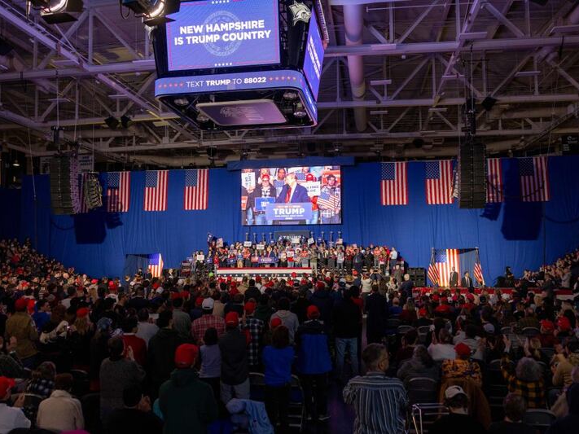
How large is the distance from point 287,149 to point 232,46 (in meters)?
20.5

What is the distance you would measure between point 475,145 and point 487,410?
38.5ft

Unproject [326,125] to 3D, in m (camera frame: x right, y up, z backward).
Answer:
(1.77, 4.31, -24.30)

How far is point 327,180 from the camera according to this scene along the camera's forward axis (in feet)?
72.3

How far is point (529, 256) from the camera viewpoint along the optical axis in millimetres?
21025

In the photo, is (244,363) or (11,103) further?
(11,103)

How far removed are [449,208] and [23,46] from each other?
16.4m

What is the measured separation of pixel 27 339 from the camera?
627 centimetres

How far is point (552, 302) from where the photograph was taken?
9.94 m

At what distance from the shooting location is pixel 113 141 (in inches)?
1010

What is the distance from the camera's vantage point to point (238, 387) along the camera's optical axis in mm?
5111

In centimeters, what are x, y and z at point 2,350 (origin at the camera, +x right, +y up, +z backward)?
(-325, -152, -590)

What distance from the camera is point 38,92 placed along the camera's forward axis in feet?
60.9

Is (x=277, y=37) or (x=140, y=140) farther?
(x=140, y=140)

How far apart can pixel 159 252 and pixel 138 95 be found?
31.7 ft

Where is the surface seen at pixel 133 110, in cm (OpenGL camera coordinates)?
(-622, 425, -2059)

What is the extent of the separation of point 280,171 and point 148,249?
732 centimetres

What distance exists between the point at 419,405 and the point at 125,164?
2568cm

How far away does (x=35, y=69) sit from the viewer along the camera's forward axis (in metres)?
12.9

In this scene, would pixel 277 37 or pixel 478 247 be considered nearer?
pixel 277 37

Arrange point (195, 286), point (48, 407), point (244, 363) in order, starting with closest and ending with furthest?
point (48, 407) → point (244, 363) → point (195, 286)

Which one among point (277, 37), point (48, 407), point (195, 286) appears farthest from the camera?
point (195, 286)

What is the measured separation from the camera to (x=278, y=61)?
634 cm
